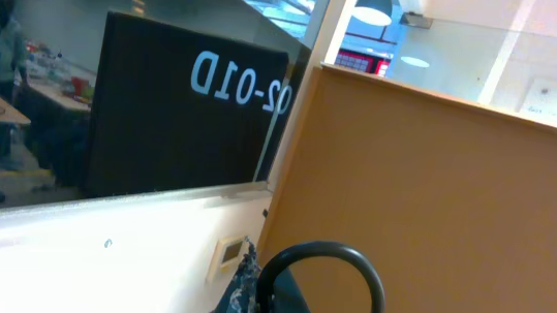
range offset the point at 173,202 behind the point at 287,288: 0.631 m
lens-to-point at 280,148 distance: 1.047 m
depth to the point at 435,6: 1.814 m
